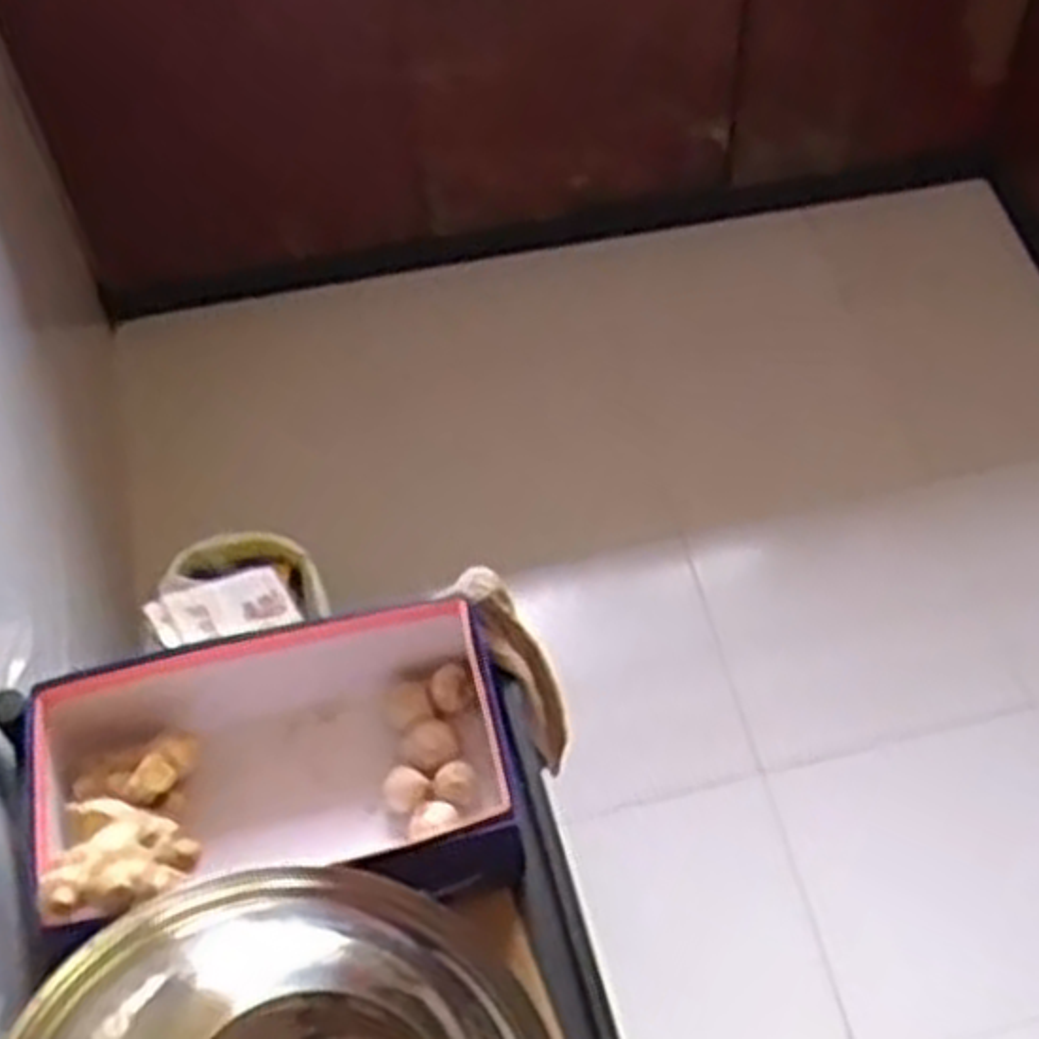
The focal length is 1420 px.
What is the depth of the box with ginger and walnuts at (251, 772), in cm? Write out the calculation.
Edge pixels: (26, 788), (511, 750)
Actual size ≈ 31.6 cm
Size in the image = √((511 - 26)² + (788 - 750)²) = 486 px
Distance = focal length × actual size / size in the image = 1420 × 31.6 / 486 = 92.3 cm
